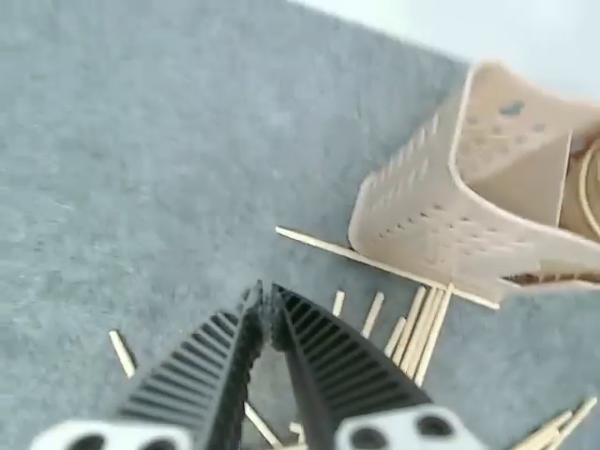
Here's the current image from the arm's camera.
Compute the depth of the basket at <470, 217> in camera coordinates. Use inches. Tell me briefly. Close to 8.4 inches.
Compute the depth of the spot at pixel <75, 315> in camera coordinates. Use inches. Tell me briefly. Close to 11.5 inches.
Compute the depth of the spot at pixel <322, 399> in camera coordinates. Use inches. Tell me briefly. Close to 3.4 inches.
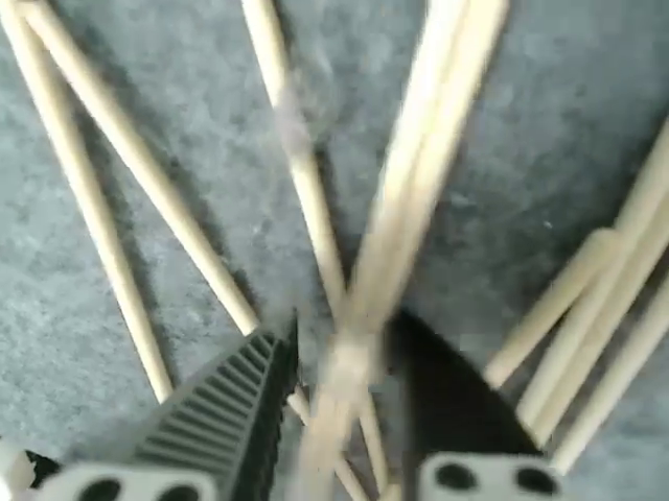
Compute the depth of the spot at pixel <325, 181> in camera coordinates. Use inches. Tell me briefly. Close to 4.1 inches.
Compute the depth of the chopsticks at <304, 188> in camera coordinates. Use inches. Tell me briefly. Close to 4.1 inches.
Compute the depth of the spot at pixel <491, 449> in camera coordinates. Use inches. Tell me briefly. Close to 3.1 inches.
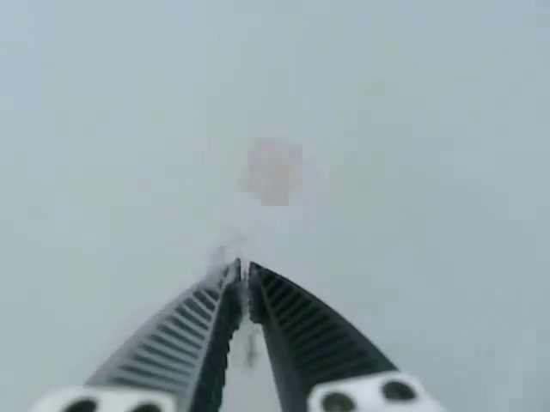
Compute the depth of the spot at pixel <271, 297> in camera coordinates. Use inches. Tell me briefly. Close to 4.3 inches.
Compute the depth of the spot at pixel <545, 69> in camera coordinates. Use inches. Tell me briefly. Close to 12.4 inches.
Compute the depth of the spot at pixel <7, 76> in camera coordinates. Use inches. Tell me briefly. Close to 9.4 inches.
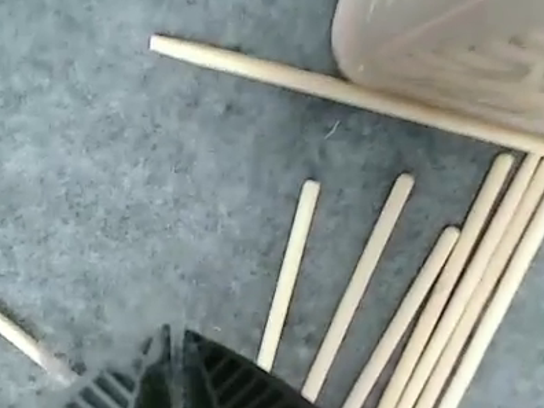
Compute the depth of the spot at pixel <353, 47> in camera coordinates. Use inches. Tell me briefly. Close to 7.9 inches.
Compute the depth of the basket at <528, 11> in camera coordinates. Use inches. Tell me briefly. Close to 4.1 inches.
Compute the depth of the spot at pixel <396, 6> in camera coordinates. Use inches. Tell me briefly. Close to 6.5 inches.
